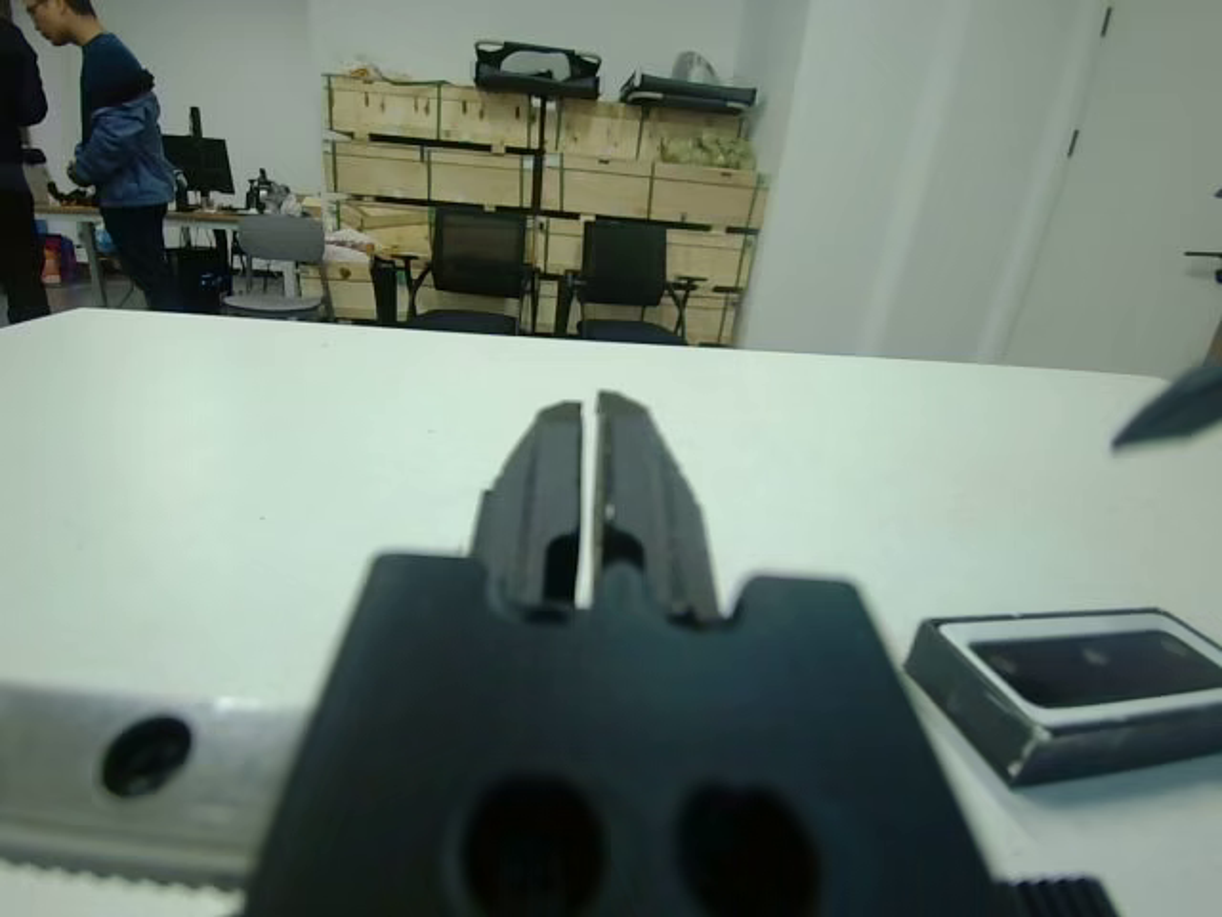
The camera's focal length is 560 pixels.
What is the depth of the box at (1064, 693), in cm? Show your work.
Physical size ~ 5.9 cm
Endpoints: (1061, 614), (1069, 778)
Size in the image = sqrt((1069 - 1061)**2 + (778 - 614)**2) = 164 px
Depth = focal length * physical size / size in the image = 560 * 5.9 / 164 = 20.1 cm
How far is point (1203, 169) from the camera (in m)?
2.07
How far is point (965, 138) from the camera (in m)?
2.70
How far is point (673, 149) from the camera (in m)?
3.24
